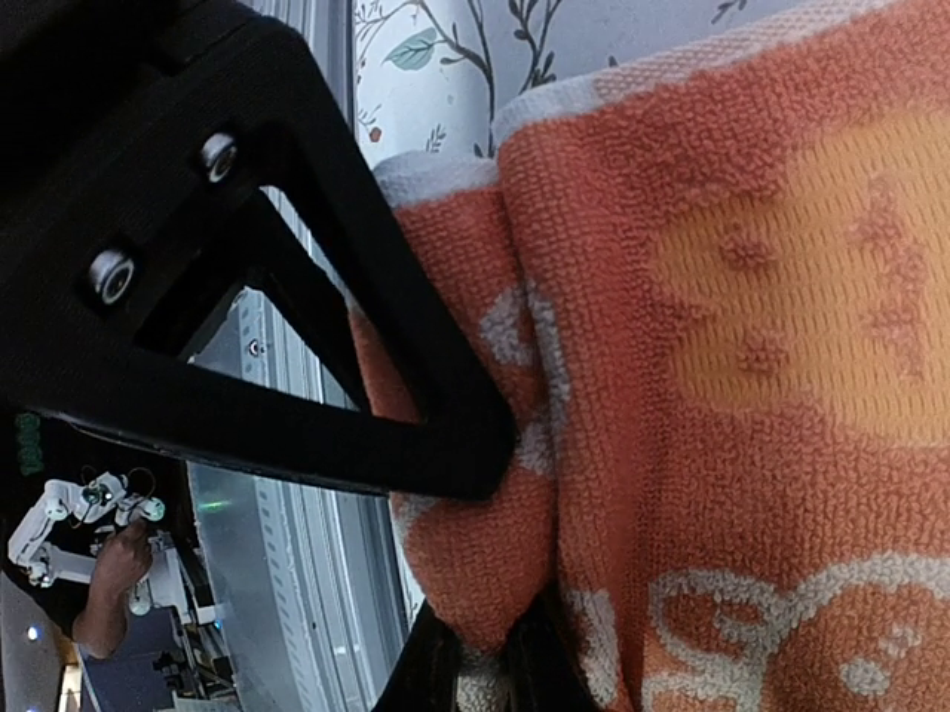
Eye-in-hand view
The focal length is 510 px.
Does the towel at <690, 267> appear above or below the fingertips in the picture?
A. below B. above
B. above

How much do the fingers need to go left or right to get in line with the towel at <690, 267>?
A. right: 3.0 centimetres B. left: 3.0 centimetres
A. right: 3.0 centimetres

